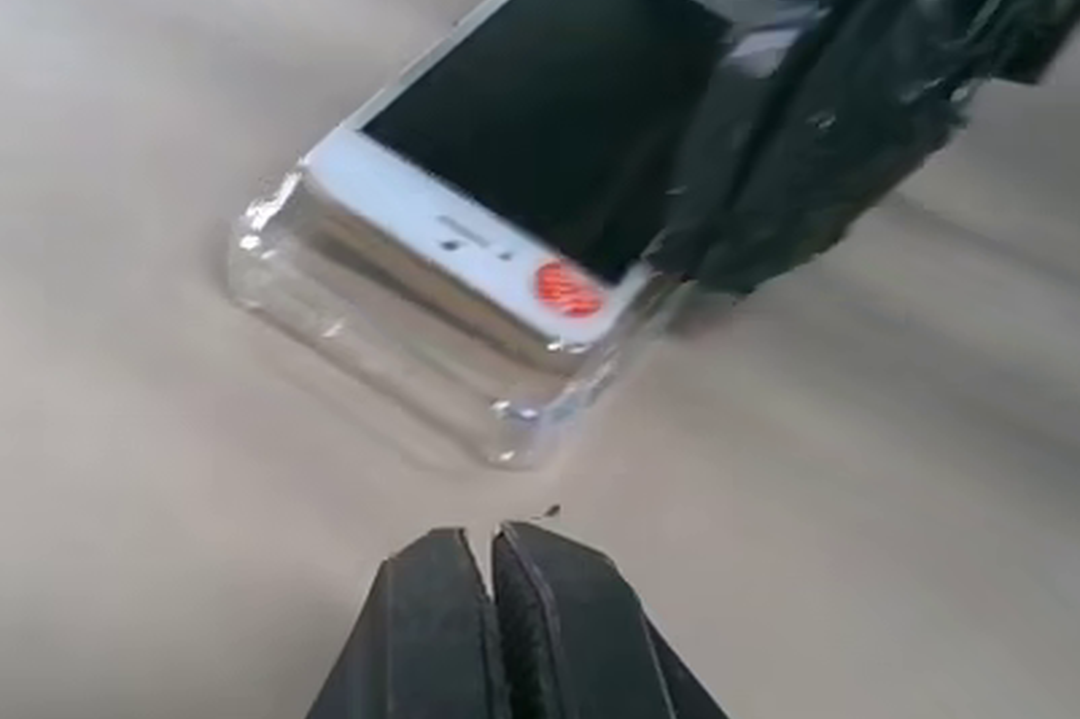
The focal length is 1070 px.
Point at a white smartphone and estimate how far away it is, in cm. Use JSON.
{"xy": [432, 179], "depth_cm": 15.8}
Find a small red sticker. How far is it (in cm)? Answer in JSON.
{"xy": [564, 289], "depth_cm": 15.1}
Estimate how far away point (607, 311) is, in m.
0.150
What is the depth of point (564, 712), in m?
0.066
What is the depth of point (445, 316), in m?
0.152
